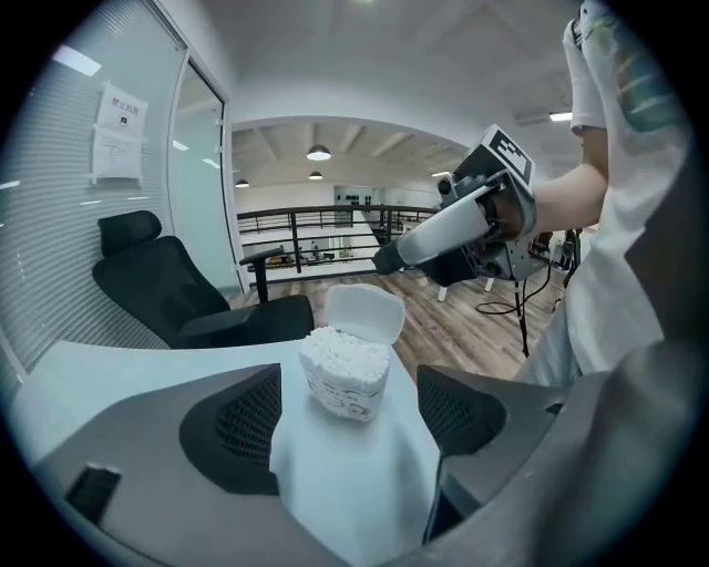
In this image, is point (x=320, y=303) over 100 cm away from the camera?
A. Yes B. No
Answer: A.
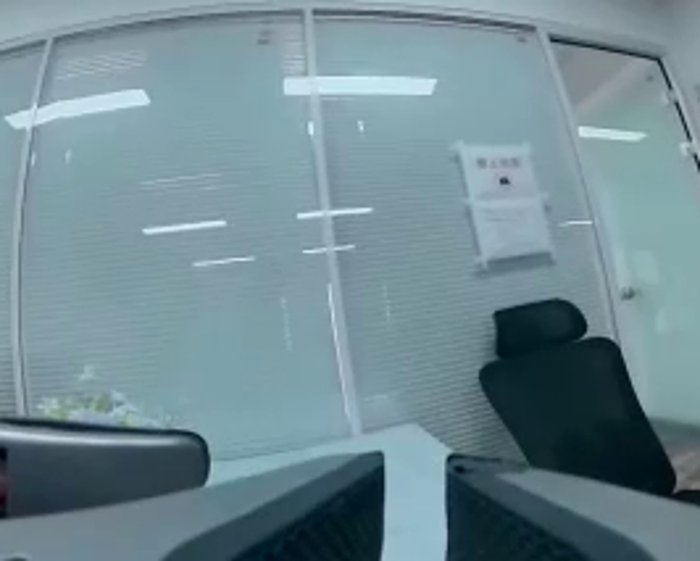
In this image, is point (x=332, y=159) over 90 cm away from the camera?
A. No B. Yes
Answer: B.
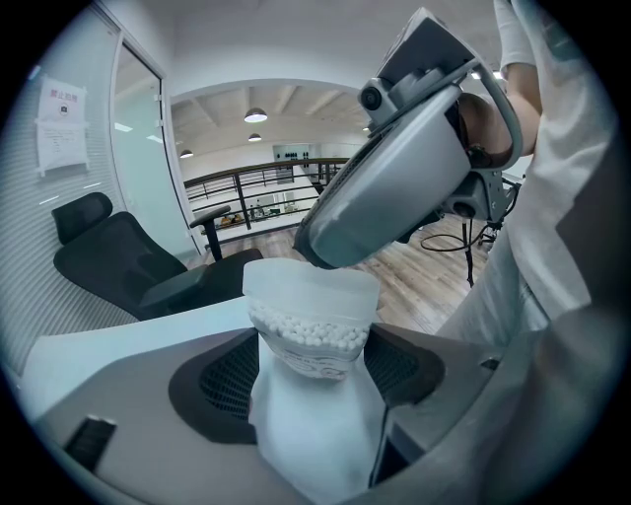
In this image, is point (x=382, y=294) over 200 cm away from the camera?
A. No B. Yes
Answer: A.
